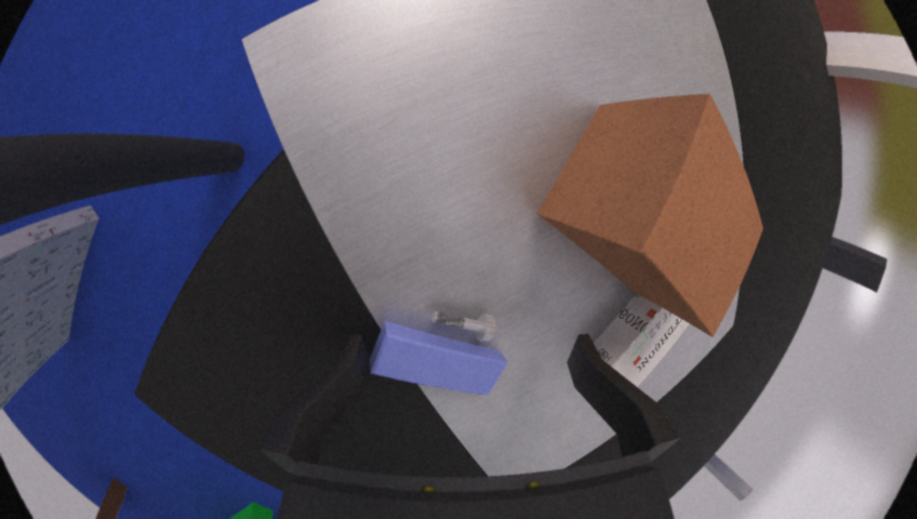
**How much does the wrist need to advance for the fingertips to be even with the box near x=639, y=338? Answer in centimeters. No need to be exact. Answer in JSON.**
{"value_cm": 2}

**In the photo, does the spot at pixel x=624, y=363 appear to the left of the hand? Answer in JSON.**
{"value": false}

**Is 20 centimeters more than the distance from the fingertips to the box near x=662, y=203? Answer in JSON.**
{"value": true}

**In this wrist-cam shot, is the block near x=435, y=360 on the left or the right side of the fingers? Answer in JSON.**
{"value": "left"}

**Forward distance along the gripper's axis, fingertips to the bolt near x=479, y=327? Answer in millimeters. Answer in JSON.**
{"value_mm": 15}

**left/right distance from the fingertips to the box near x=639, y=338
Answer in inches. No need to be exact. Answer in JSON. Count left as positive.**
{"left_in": -4}

